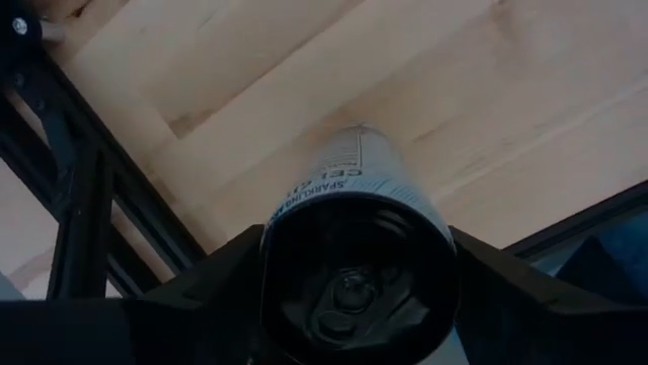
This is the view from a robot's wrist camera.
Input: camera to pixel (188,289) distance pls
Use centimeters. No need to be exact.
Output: Approximately 6 cm
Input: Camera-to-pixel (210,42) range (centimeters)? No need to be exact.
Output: Approximately 22 cm
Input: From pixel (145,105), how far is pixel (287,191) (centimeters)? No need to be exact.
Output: Approximately 12 cm
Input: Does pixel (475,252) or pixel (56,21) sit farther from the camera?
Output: Pixel (56,21)
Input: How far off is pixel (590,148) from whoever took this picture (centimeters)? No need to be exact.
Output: Approximately 22 cm
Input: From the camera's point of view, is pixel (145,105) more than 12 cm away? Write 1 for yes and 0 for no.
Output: 1
